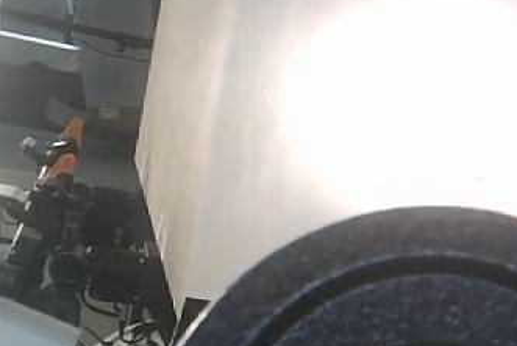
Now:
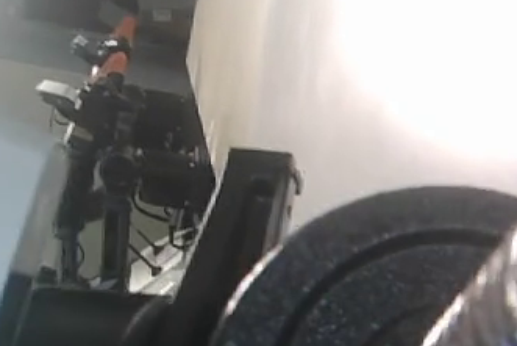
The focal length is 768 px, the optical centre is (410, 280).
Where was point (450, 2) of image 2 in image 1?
[371, 116]
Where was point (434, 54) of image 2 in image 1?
[359, 159]
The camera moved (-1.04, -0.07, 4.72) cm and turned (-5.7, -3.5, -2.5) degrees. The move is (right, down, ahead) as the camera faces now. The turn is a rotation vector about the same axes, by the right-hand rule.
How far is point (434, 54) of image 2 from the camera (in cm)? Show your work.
In image 1: (359, 159)
Lens distortion: small
Without the rotation = (359, 159) rotated by (5.7, 3.5, 2.5) degrees = (413, 78)
Shift in y = 78 - 54 = 24 px
Pixels from centre = 78 - 280 = -202 px
Depth = (focal length · move down - pixels from centre · move ahead) / shift = (768 · (-0.07) - (-202) · 4.72) / 24 = (-53.76 - (-953.44)) / 24 = 899.68 / 24 = 37.5 cm
